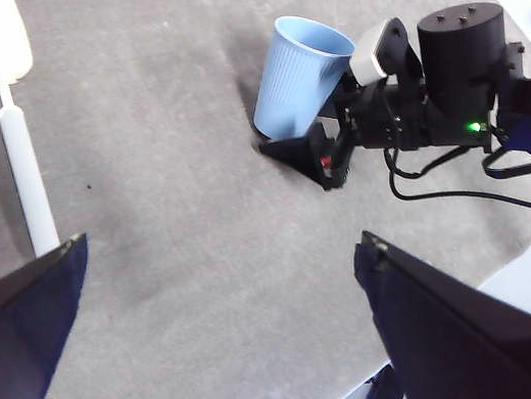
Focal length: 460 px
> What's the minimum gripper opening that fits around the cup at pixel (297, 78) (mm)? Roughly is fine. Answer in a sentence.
The span of the cup at pixel (297, 78) from edge to edge is 70 millimetres.
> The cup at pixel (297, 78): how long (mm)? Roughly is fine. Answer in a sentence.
The length of the cup at pixel (297, 78) is about 122 millimetres.
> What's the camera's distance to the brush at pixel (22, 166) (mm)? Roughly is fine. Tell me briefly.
The brush at pixel (22, 166) sits 370 millimetres from the camera.
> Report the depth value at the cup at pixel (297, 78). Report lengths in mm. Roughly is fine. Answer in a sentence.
The z-distance from the camera to the cup at pixel (297, 78) is 430 millimetres.
